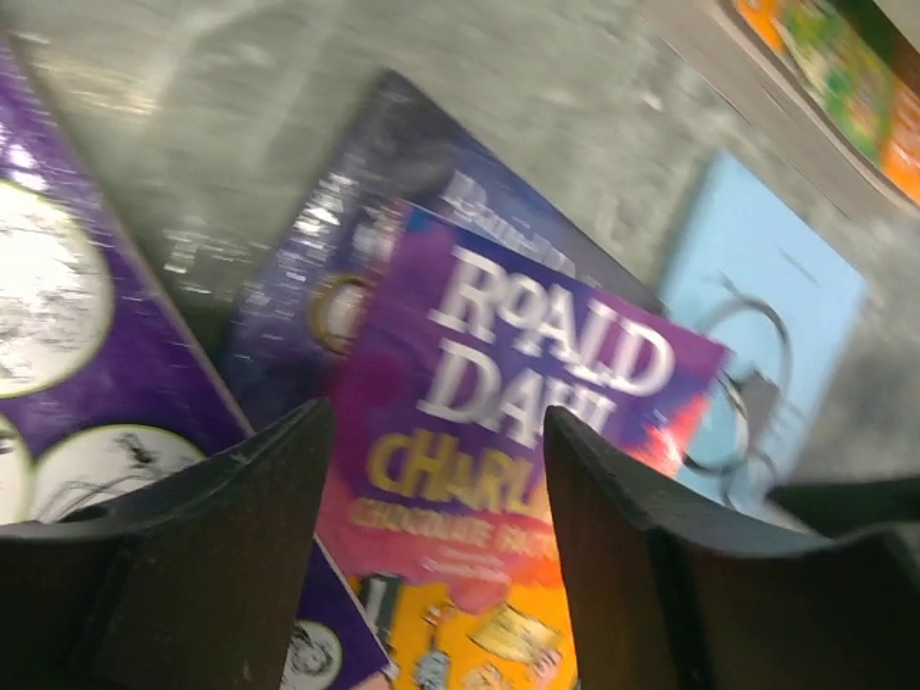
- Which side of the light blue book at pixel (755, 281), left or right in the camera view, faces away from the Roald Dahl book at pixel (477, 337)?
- right
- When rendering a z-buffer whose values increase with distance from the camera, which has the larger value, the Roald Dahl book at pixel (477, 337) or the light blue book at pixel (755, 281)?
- the light blue book
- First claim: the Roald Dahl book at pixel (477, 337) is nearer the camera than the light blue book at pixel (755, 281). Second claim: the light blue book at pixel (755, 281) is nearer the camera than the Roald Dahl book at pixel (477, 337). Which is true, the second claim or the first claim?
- the first claim
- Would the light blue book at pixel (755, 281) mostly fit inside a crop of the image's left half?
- no
